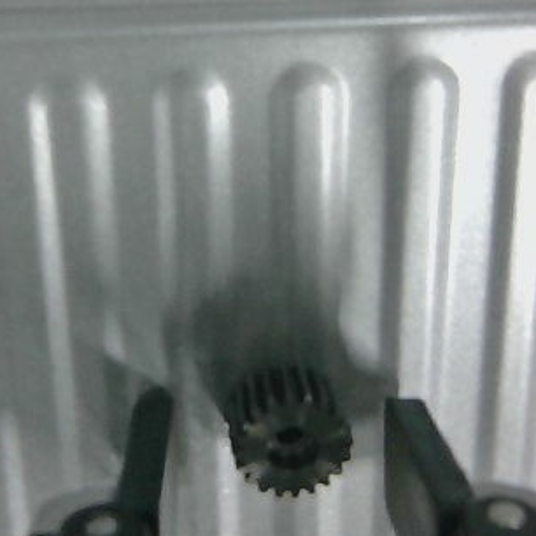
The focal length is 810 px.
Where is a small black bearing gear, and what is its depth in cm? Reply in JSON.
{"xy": [289, 431], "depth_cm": 14.6}
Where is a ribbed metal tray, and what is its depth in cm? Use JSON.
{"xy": [6, 172], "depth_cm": 13.8}
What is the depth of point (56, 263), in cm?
14.3
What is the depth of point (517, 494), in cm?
16.6
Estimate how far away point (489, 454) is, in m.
0.162
